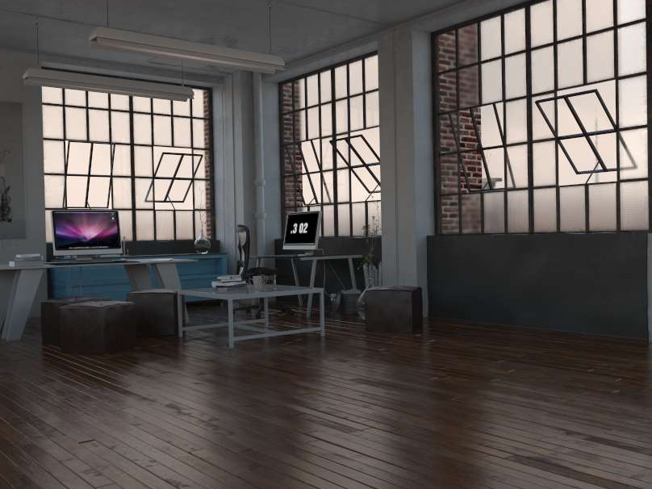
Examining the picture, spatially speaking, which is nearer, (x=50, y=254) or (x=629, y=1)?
(x=629, y=1)

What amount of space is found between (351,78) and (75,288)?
4.31m

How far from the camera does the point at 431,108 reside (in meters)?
8.00

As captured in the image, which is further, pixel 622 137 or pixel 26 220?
pixel 26 220

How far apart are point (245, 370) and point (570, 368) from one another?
7.24ft

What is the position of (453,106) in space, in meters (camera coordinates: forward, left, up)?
(7.80, -1.39, 1.50)

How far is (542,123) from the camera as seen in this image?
6904 millimetres

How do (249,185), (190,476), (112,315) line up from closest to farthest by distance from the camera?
(190,476) → (112,315) → (249,185)

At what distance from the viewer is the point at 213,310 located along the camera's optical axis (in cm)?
922

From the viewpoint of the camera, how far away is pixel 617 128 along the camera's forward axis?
6.28 meters

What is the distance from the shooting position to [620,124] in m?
6.27

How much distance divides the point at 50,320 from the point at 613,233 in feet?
16.5

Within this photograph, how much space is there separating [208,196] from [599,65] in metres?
6.04

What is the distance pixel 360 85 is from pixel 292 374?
202 inches

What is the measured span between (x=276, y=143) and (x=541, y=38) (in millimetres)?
4504

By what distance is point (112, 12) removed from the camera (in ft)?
24.1

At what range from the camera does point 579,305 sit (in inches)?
254

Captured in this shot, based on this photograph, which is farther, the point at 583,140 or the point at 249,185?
the point at 249,185

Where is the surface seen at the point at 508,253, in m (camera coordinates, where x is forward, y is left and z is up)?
(7.06, -1.81, -0.09)

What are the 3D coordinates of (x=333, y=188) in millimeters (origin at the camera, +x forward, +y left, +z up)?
(9440, -101, 739)

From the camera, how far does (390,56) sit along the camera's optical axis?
810 cm

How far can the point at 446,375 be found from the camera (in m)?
4.63

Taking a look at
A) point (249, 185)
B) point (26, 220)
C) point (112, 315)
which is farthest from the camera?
point (249, 185)
